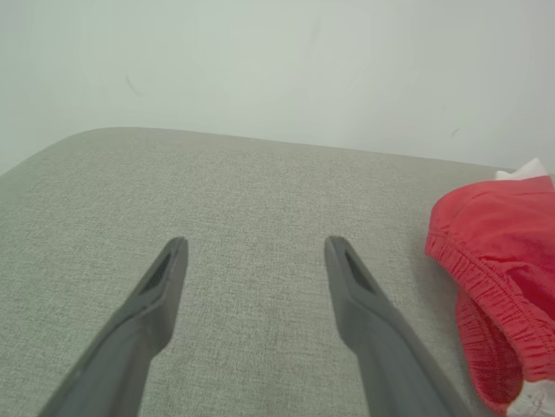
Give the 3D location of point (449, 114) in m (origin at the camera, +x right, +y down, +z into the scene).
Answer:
(0.295, -0.160, 0.621)

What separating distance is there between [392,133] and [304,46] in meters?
0.216

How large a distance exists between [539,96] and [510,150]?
0.095 metres

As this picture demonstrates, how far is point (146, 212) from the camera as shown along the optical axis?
0.292m

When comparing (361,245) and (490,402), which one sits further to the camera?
(361,245)

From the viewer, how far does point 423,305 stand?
23.3 centimetres

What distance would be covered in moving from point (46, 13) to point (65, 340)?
2.051ft

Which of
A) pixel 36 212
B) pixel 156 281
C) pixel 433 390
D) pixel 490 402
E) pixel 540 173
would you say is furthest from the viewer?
pixel 36 212

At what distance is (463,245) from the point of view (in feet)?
0.690

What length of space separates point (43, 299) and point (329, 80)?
53.7 centimetres

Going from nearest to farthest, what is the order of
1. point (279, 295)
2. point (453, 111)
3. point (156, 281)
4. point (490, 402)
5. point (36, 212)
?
point (156, 281)
point (490, 402)
point (279, 295)
point (36, 212)
point (453, 111)

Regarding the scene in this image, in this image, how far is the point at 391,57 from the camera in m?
0.582

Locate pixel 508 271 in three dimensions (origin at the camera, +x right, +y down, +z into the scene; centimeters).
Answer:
(12.6, 3.4, 19.1)

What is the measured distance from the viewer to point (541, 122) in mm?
619

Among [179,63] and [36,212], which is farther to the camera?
[179,63]

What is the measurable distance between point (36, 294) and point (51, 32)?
0.572 m

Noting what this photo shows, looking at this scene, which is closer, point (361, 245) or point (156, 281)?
point (156, 281)

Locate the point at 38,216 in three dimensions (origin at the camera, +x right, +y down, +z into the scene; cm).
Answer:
(-21.0, 0.7, 28.3)

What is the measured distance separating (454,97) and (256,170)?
16.53 inches

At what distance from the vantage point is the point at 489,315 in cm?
18.4

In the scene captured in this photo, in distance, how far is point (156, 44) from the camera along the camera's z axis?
58.7cm

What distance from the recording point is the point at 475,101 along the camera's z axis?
0.608 m

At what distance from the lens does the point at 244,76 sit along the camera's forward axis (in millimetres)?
605
